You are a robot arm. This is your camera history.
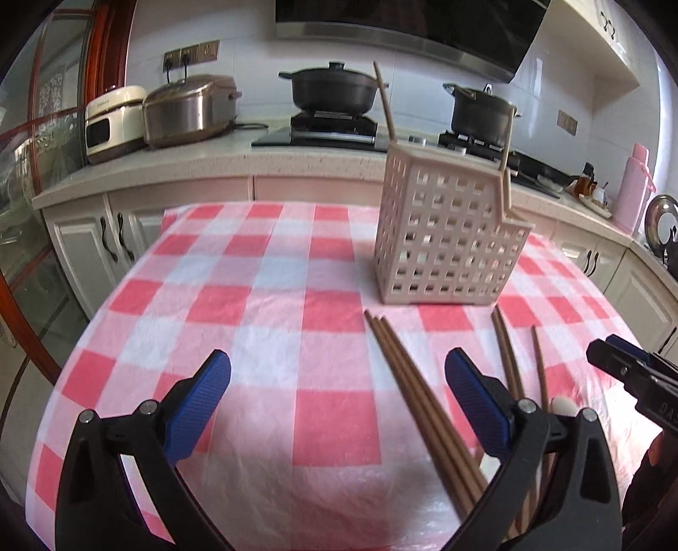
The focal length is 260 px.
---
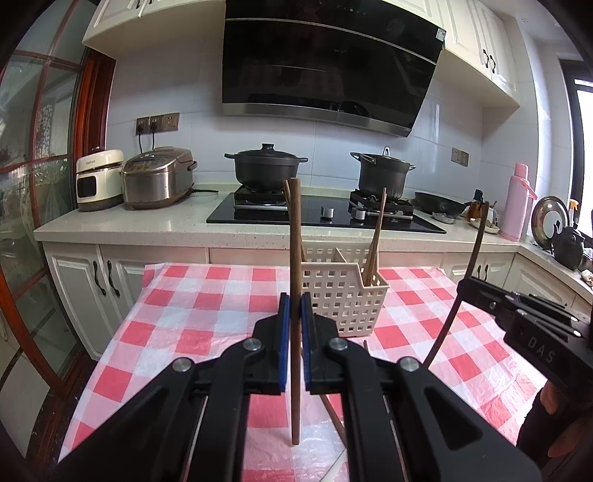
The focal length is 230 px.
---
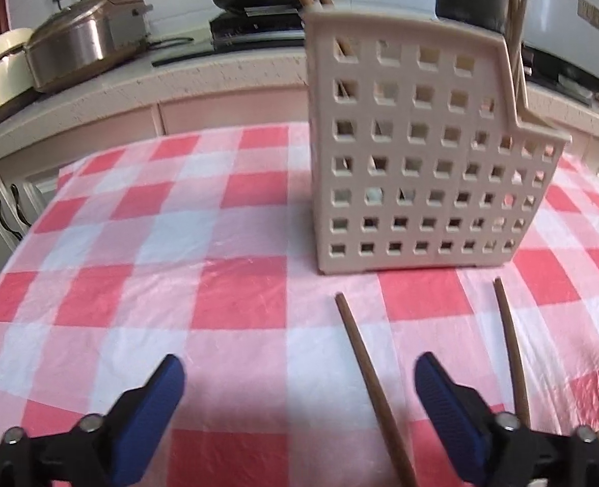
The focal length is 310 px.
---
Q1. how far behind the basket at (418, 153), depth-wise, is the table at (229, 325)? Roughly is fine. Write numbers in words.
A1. Three centimetres

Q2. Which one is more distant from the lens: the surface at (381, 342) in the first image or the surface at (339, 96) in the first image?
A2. The surface at (339, 96) in the first image

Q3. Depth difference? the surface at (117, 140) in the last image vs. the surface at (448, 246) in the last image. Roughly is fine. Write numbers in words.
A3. Twenty centimetres

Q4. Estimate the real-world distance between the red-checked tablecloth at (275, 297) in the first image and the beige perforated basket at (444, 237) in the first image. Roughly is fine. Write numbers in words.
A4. Seventeen centimetres

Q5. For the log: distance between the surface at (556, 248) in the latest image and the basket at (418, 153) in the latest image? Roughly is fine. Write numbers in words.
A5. Nineteen centimetres

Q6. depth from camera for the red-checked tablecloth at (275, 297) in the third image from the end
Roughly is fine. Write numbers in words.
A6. Twenty-six centimetres

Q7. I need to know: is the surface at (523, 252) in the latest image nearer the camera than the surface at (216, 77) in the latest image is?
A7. Yes

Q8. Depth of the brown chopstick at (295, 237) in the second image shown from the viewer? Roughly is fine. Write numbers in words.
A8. Twelve centimetres

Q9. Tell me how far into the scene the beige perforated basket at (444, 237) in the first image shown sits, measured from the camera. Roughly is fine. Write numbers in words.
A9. Twenty-one centimetres

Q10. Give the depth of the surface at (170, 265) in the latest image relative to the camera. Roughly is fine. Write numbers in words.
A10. Twenty-one centimetres

